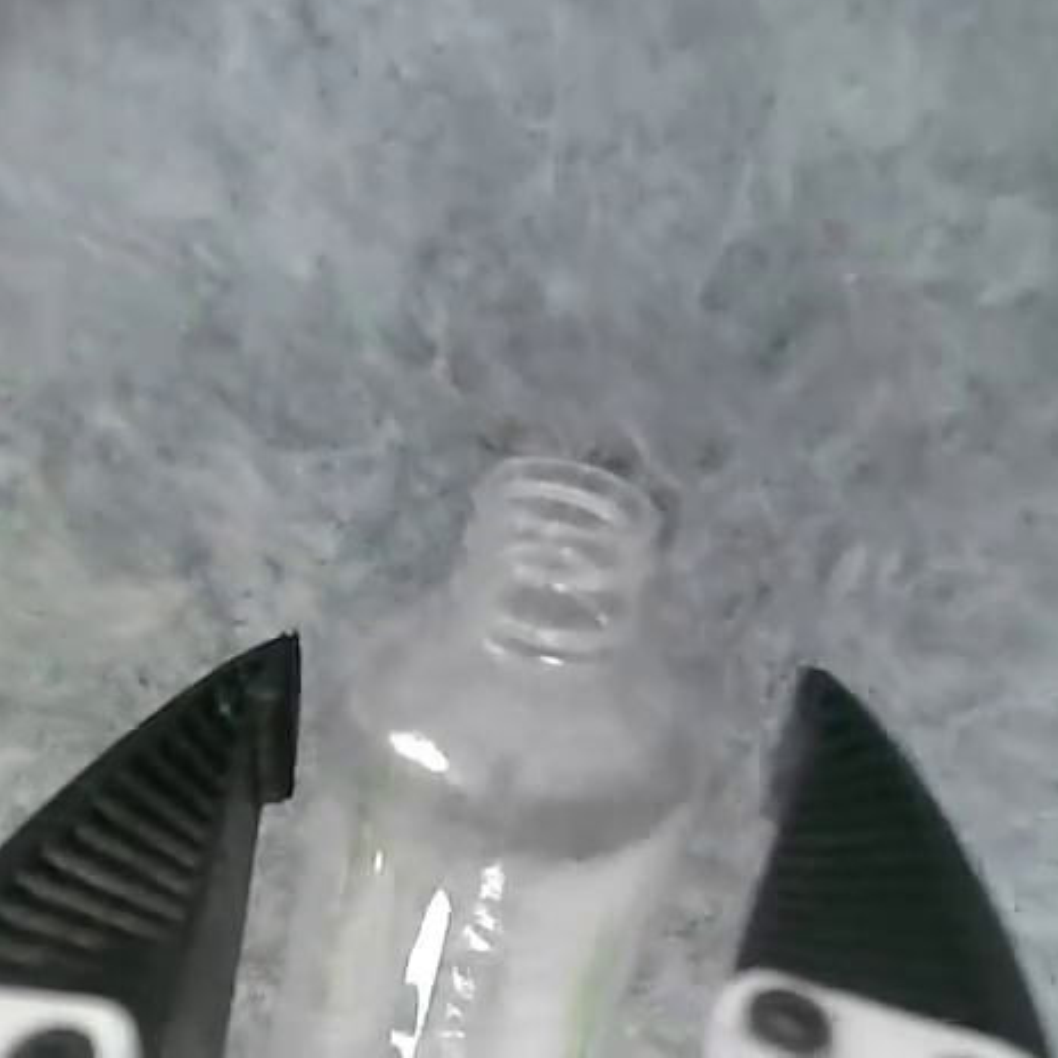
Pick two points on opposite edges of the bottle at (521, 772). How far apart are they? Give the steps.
Actual span ≈ 5.3 cm
Edge pixels: (323, 745), (691, 796)
Span in pixels = sqrt((691 - 323)^2 + (796 - 745)^2) = 372 px
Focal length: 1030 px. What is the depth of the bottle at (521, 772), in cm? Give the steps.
Depth = focal length * actual span / span in pixels = 1030 * 5.3 / 372 = 14.7 cm
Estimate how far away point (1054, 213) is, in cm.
11.4
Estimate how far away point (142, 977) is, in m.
0.081
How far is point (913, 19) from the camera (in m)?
0.107
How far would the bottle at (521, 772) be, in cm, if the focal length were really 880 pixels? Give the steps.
Depth = focal length * actual span / span in pixels = 880 * 5.3 / 372 = 12.5 cm
